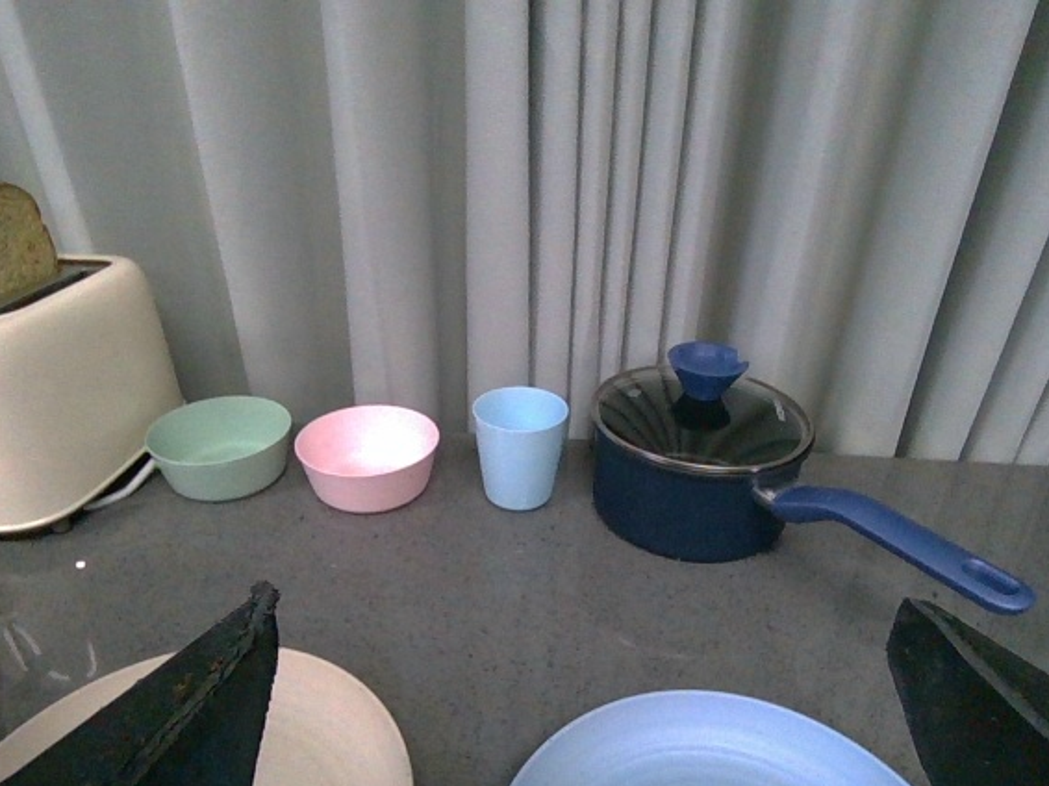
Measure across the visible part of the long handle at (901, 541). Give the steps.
Actual size ≈ 16.8 cm
Opposite edges: (776, 487), (1033, 598)
Apparent size = √((1033 − 776)² + (598 − 487)²) = 280 px
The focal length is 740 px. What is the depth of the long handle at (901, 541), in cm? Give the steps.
Depth = focal length × actual size / apparent size = 740 × 16.8 / 280 = 44.4 cm
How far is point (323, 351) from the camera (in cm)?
71.6
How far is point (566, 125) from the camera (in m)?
0.54
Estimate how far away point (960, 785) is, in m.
0.09
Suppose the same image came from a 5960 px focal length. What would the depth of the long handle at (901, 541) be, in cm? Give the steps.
Depth = focal length × actual size / apparent size = 5960 × 16.8 / 280 = 357.6 cm
